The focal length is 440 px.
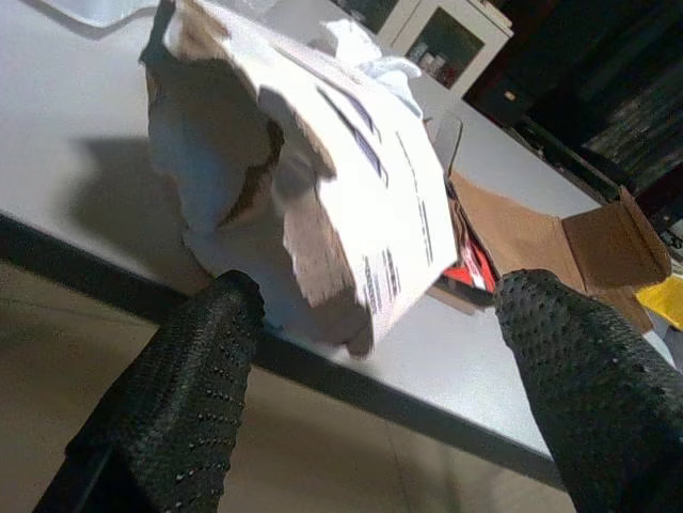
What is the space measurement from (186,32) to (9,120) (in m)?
0.06

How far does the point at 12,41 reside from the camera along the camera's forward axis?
134 mm

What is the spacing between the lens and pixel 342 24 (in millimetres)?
225

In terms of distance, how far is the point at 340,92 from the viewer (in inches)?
4.78

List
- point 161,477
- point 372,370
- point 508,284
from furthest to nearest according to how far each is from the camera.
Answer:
point 372,370, point 508,284, point 161,477

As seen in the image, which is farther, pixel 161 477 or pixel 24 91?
pixel 24 91

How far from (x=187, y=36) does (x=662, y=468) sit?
0.11m

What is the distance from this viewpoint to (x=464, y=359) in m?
0.16

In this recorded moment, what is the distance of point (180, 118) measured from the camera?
0.346 feet

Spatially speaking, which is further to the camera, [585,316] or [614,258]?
[614,258]

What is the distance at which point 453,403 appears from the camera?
14.3 cm

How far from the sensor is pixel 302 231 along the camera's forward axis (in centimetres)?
8.5

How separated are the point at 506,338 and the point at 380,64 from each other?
6.46 inches

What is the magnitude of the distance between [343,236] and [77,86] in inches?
4.37

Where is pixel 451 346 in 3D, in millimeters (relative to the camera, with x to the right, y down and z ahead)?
(41, 35, 164)

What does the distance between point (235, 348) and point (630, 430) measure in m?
0.07

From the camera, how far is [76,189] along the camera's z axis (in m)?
0.11

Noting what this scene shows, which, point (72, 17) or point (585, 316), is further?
point (72, 17)

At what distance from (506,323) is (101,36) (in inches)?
7.06

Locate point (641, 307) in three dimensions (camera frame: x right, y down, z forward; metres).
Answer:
(0.200, 0.035, 0.288)

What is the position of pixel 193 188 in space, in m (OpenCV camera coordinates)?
(-0.040, -0.017, 0.114)

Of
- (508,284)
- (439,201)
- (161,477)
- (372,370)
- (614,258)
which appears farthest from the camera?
(614,258)

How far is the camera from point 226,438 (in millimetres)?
77
